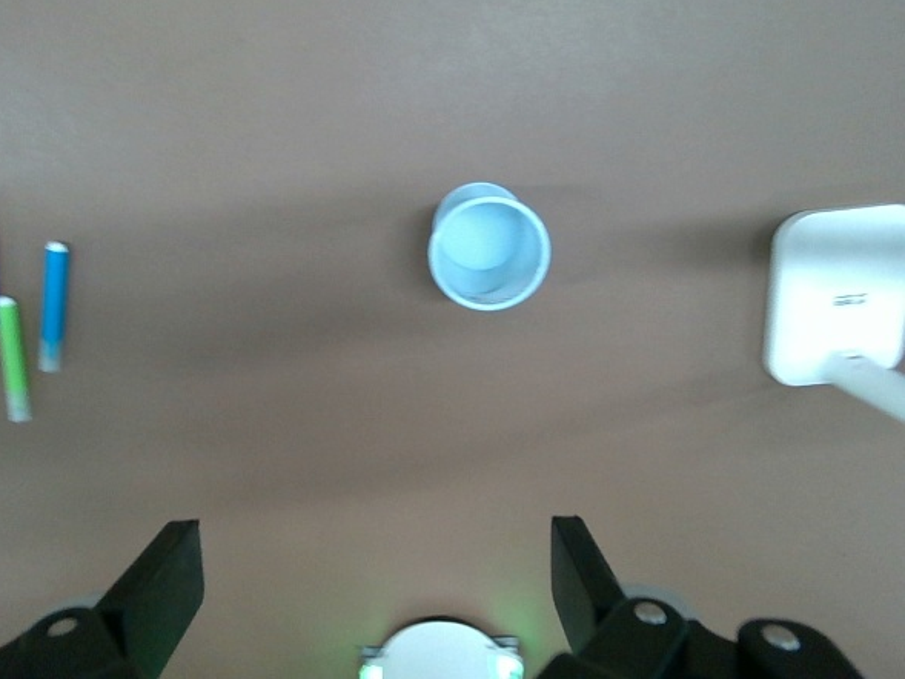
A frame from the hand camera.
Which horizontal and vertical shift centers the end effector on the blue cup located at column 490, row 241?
That's 8.1 cm to the right and 8.0 cm up.
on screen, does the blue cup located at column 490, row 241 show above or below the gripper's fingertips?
The blue cup located at column 490, row 241 appears above the gripper's fingertips in the image.
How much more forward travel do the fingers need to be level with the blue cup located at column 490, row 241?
Approximately 38.4 cm.
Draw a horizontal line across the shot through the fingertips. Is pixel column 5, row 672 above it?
No.
